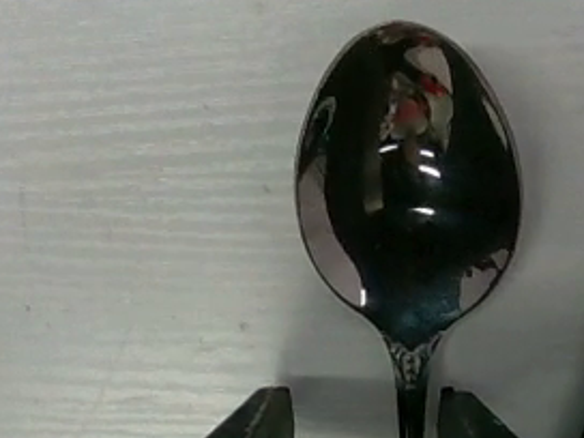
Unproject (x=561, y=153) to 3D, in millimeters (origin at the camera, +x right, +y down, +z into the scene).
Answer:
(42, -10, 131)

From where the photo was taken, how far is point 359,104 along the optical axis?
12.0cm

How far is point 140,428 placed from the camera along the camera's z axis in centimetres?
15.7

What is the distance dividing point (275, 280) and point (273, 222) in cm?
1.0

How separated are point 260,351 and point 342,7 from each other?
59 millimetres

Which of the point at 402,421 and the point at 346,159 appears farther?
the point at 402,421

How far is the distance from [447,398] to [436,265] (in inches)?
0.96

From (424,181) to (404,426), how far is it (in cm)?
4.8

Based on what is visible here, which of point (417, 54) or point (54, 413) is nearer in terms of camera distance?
point (417, 54)

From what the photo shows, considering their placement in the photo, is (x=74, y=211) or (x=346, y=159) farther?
(x=74, y=211)

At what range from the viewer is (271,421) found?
0.125 m

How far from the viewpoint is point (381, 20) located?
0.132 meters

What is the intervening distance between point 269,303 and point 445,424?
3.7 centimetres

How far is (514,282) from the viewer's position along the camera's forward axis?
0.451 feet

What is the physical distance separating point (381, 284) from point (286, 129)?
0.099 feet

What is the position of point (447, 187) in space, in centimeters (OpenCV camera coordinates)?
(2.2, -0.4, 12.1)

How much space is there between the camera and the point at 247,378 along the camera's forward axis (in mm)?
151

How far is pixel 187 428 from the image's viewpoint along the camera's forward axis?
0.510ft

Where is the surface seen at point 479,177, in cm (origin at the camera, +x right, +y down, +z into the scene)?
(2.7, -0.6, 12.1)

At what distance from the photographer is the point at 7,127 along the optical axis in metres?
0.147

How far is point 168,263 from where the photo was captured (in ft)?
0.486
